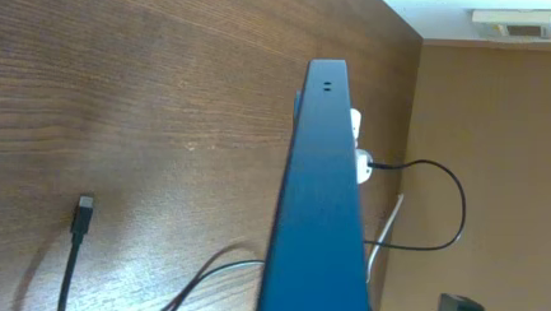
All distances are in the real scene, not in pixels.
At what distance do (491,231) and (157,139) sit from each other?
760mm

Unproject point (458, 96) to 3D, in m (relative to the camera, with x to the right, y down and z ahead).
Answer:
(0.411, -0.133, 0.885)

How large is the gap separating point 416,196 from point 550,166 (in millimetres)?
288

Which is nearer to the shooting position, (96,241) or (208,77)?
(96,241)

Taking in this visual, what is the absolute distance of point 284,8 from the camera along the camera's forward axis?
0.462 m

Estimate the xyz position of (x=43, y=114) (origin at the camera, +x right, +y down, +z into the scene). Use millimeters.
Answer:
(-143, -26, 275)

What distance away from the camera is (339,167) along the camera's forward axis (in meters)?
0.103

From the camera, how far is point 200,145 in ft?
1.283

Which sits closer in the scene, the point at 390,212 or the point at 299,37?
the point at 299,37

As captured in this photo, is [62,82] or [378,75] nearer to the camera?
[62,82]

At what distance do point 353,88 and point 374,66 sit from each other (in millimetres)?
93

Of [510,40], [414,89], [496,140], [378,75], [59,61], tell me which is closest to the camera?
[59,61]

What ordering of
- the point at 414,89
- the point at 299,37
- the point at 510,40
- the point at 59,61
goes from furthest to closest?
the point at 414,89 > the point at 510,40 > the point at 299,37 > the point at 59,61

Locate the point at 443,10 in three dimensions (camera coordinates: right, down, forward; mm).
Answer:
(294, -253, 692)

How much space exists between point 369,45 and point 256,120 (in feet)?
1.020

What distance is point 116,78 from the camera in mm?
311

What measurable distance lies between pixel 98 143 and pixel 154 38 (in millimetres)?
90

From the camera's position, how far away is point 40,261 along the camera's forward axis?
289mm

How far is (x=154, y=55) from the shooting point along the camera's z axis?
1.095 ft

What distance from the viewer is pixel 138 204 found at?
0.345 metres

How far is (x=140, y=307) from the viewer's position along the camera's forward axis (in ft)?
1.193

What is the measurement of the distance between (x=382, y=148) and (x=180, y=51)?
1.758 ft

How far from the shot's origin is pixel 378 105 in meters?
0.743
